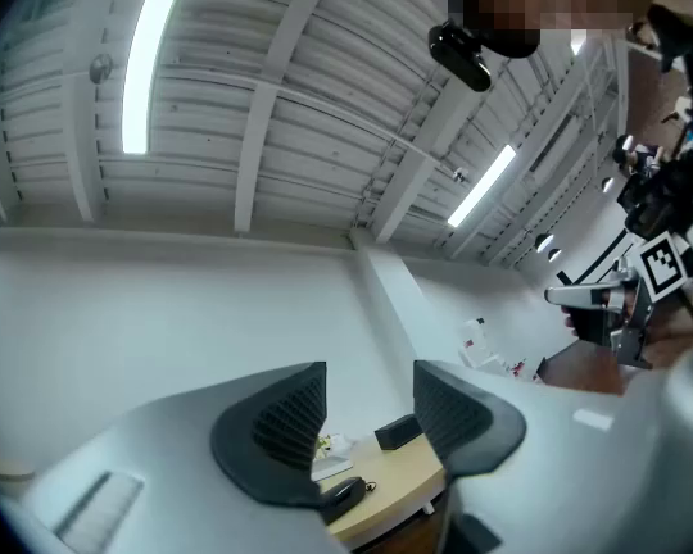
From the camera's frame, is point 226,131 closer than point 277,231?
Yes

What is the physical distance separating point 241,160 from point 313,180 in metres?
0.77

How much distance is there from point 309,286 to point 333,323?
0.43 m

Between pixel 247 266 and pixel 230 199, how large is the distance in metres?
0.72

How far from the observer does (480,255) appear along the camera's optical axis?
4301 mm

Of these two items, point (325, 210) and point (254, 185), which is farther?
point (325, 210)

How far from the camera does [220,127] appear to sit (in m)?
1.25

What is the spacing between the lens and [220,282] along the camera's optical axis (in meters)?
1.53

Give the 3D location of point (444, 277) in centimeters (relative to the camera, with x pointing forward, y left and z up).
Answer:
(297.0, -163.1, -1.4)

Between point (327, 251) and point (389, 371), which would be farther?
point (327, 251)

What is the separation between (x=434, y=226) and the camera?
2.94 m

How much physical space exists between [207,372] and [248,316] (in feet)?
1.69

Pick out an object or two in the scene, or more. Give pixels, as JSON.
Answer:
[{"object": "telephone", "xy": [343, 496]}]

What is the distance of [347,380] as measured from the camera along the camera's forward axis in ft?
4.66

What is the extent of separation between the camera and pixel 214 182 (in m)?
1.59

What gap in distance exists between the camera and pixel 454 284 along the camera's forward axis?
298.3 cm

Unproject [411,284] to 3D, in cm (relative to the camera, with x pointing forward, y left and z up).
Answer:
(208.7, -72.4, -8.1)

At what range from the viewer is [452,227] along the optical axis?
3094 mm
